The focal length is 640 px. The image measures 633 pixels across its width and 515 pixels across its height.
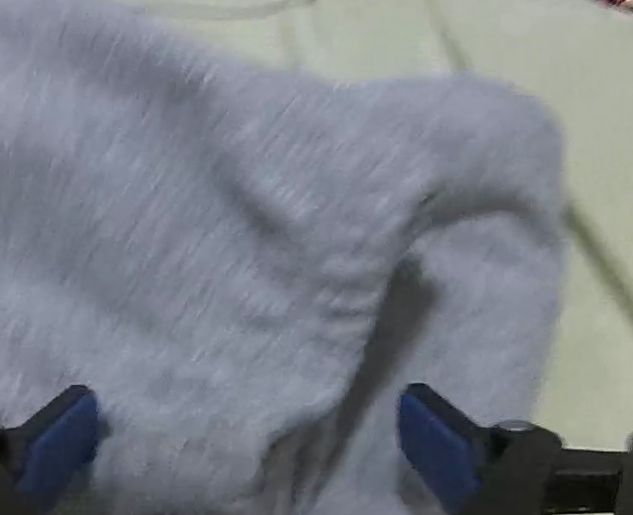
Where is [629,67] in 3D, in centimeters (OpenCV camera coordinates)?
(22.6, -13.3, 40.6)

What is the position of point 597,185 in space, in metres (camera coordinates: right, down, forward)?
(0.150, -0.037, 0.317)

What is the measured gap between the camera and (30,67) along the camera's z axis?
18.0 centimetres

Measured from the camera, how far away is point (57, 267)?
16.8 centimetres

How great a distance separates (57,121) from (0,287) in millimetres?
51

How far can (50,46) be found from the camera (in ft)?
0.590

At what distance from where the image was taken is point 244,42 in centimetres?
39.6

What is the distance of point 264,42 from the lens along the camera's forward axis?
0.395 metres

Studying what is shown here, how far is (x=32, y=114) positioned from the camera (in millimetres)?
175

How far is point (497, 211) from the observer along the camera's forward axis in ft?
0.772

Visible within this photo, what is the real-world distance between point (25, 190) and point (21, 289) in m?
0.029

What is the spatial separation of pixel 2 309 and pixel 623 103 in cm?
37.3

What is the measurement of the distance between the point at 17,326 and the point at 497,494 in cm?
13.6

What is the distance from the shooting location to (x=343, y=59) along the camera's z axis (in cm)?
38.3

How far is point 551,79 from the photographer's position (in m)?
0.384

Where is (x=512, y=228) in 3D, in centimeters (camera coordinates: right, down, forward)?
(7.5, -1.1, 23.8)
